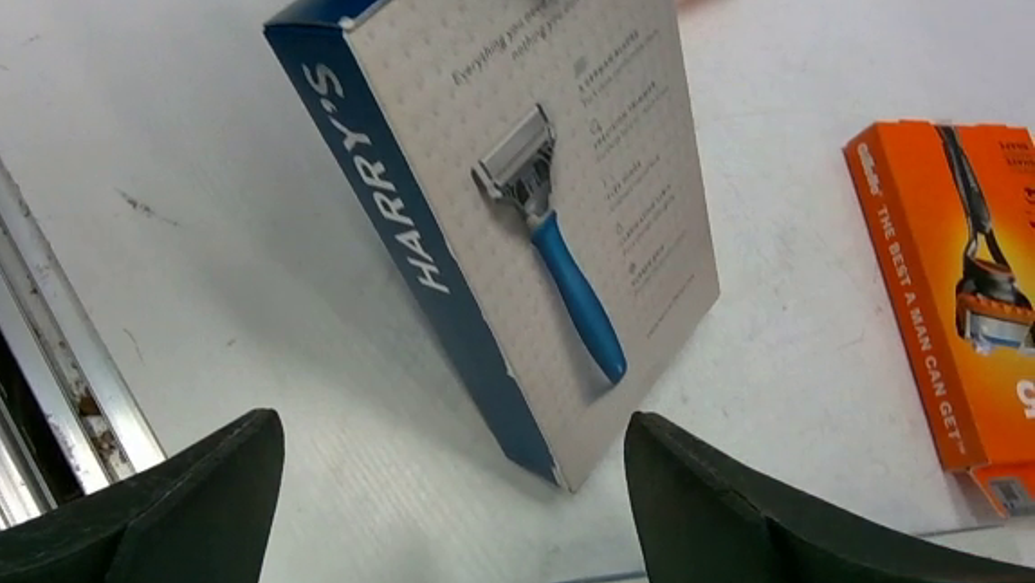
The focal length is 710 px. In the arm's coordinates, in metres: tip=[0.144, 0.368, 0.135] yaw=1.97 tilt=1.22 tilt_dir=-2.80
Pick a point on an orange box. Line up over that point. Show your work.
Orange box: pixel (945, 192)
Spot straight below the gripper: (389, 492)
Error right in the image ≈ 0.271 m
Error up in the image ≈ 0.148 m
Image right, in the arm's axes = (cos(yaw), sin(yaw)) = (cos(1.97), sin(1.97)) = (-0.389, 0.921)
Image up, in the arm's axes = (-sin(yaw), cos(yaw)) = (-0.921, -0.389)
Move = error right × image right + error up × image up = 0.271 × (-0.389, 0.921) + 0.148 × (-0.921, -0.389) = (-0.242, 0.192) m
Goal = tip + move = (0.144, 0.368) + (-0.242, 0.192) = (-0.098, 0.560) m
Length of the move = √((-0.242)² + 0.192²) = 0.309 m
Lined up before the move (within 0.02 m)? 0.309 ≥ 0.02, so no
